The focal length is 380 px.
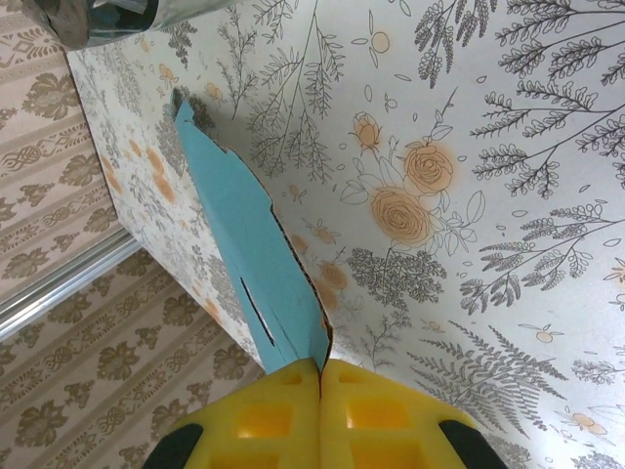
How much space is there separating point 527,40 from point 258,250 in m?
0.122

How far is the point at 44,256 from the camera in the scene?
64.0 centimetres

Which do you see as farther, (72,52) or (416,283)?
(72,52)

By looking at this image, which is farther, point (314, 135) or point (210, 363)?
point (210, 363)

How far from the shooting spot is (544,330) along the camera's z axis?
8.19 inches

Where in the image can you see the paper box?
[244,254]

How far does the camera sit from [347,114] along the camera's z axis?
211 millimetres

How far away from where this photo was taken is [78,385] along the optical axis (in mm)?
636

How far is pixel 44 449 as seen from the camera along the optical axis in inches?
22.99

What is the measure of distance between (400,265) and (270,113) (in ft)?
0.435

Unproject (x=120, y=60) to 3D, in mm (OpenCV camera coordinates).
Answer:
(-176, -157, 341)

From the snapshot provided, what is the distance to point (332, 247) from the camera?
29.6cm

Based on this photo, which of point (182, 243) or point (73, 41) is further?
point (182, 243)

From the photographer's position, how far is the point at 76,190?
0.593m

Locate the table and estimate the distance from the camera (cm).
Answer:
(489, 195), 18.3 cm

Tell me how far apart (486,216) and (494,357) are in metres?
0.111

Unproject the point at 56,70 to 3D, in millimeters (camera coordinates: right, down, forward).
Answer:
(-300, -189, 436)

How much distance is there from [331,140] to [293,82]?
0.131 ft

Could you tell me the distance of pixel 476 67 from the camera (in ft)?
0.501
